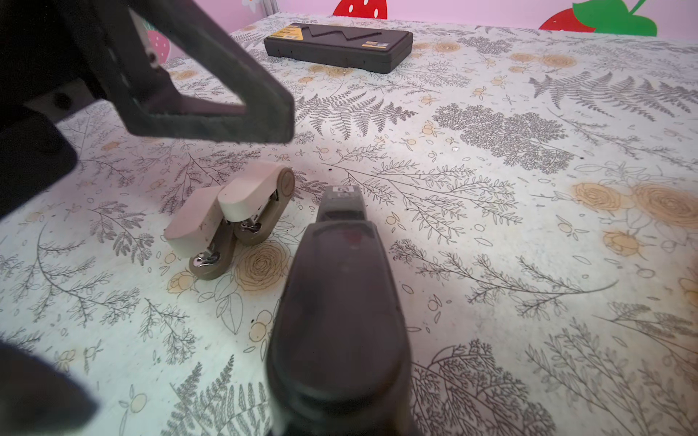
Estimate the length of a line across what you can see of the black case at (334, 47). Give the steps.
Physical size ≈ 25.6 cm
Edge pixels: (263, 42), (410, 53)
Apparent size = √((410 − 263)² + (53 − 42)²) = 147 px
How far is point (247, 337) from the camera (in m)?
0.145
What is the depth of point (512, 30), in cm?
40.4
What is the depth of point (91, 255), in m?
0.199
